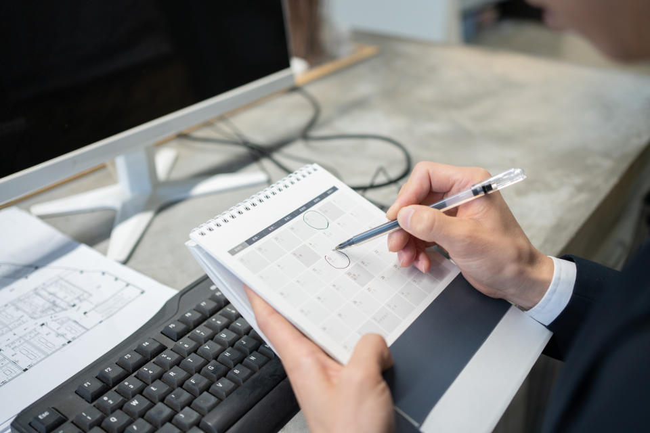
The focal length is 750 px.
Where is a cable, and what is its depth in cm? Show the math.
Position in the image: (305, 136)
Edge pixels: (183, 134), (410, 160)
Size in pixels = √((410 - 183)² + (160 - 134)²) = 228 px
Real size ≈ 24.9 cm
Distance from the camera = focal length · real size / size in pixels = 750 · 24.9 / 228 = 81.9 cm
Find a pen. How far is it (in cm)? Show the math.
Position in the image: (445, 203)
Edge pixels: (334, 248), (523, 172)
Size in pixels = √((523 - 334)² + (248 - 172)²) = 204 px
Real size ≈ 14.4 cm
Distance from the camera = focal length · real size / size in pixels = 750 · 14.4 / 204 = 52.9 cm
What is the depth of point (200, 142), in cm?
82.5
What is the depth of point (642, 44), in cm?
47.7
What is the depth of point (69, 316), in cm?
55.6
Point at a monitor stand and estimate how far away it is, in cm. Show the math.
Position in the image: (141, 194)
Edge pixels: (32, 212), (263, 174)
Size in pixels = √((263 - 32)² + (212 - 174)²) = 234 px
Real size ≈ 21.9 cm
Distance from the camera = focal length · real size / size in pixels = 750 · 21.9 / 234 = 70.2 cm
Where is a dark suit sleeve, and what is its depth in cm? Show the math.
Position in the image: (580, 303)
Edge pixels: (550, 356), (600, 265)
Size in pixels = √((600 - 550)² + (356 - 265)²) = 104 px
Real size ≈ 7.5 cm
Distance from the camera = focal length · real size / size in pixels = 750 · 7.5 / 104 = 54.1 cm
